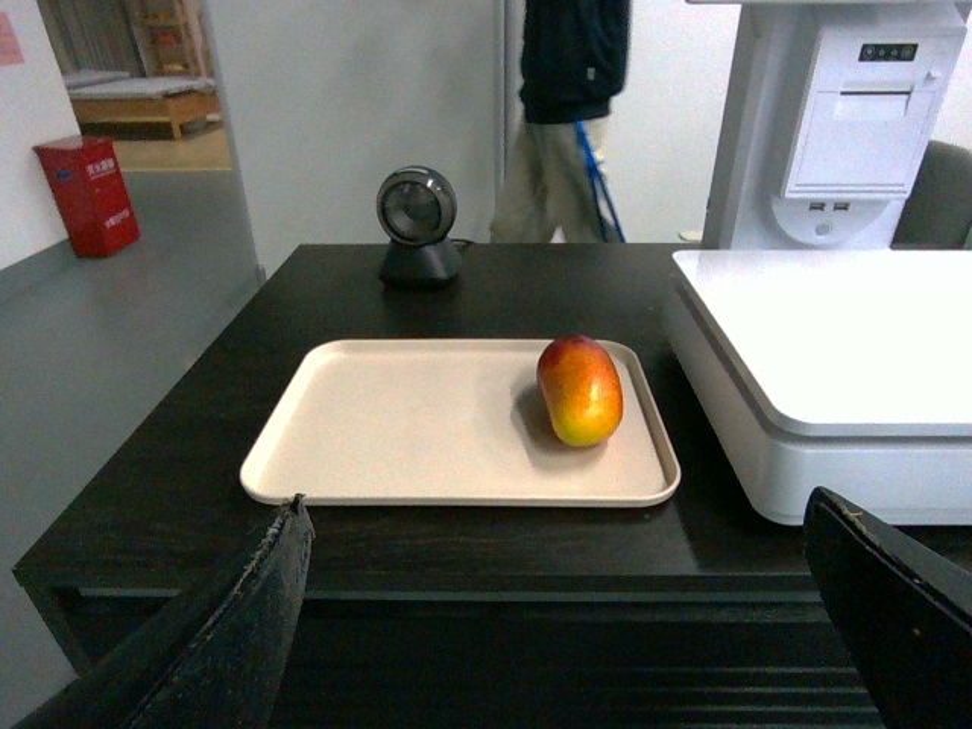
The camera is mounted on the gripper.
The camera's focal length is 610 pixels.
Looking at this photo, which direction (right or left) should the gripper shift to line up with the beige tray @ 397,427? left
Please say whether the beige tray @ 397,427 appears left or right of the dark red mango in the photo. left
